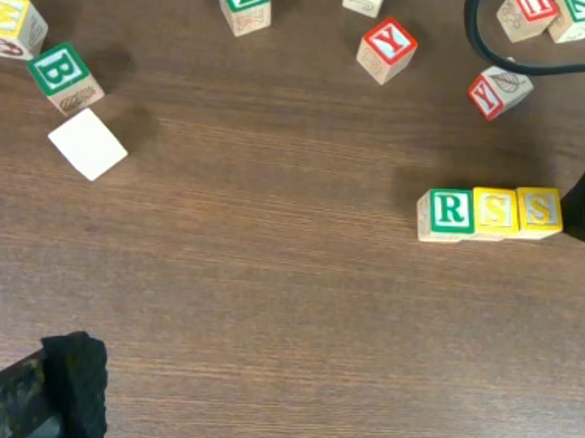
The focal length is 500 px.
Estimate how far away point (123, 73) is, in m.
0.360
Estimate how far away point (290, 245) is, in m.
0.341
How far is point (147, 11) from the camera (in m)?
0.377
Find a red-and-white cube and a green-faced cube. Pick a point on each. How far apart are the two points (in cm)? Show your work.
Red-and-white cube: at (387, 50), depth ≈ 36.2 cm
Green-faced cube: at (246, 0), depth ≈ 35.7 cm
Offset across the image ≈ 10.6 cm
Depth offset = 36.2 − 35.7 = 0.5 cm
Distance = √(offset across the image² + depth offset²) = √(10.6² + 0.5²) = 10.6 cm
